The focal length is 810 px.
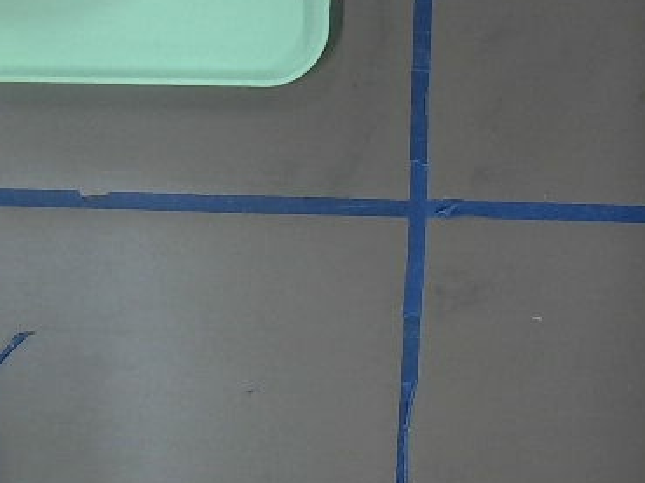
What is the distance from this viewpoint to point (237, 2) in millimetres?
447

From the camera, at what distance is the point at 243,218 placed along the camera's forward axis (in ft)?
1.517

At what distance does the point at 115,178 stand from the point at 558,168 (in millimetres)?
250

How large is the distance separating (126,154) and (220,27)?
0.088 meters

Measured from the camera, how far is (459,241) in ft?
1.512

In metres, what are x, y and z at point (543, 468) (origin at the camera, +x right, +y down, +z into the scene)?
(0.132, 0.135, 0.475)

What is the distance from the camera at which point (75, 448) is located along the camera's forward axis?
48.1 centimetres

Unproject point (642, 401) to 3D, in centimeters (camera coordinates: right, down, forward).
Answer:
(18.9, 9.5, 46.9)

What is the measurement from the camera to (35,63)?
45.4 cm

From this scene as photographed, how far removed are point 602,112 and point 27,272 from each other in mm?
338

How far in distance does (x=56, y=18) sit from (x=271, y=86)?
4.85 inches

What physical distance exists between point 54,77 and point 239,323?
6.62 inches

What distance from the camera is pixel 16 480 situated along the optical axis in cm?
48.4

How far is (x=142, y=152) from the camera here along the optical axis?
1.508ft

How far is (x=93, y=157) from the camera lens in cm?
46.1

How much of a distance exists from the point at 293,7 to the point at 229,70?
49mm

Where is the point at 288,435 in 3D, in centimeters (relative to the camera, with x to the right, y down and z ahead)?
(-2.0, 11.4, 47.6)

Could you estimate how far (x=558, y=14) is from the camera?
445 millimetres
